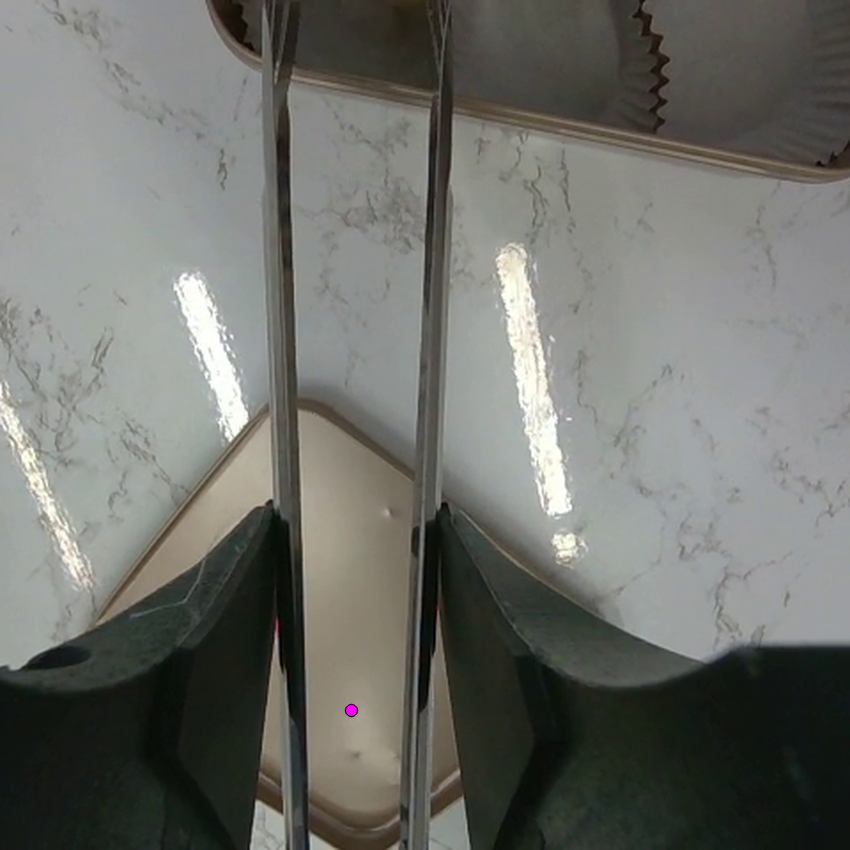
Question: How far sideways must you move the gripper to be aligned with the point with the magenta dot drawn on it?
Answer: Left by 0.4 cm

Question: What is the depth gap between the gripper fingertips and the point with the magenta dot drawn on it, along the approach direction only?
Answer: 2.9 cm

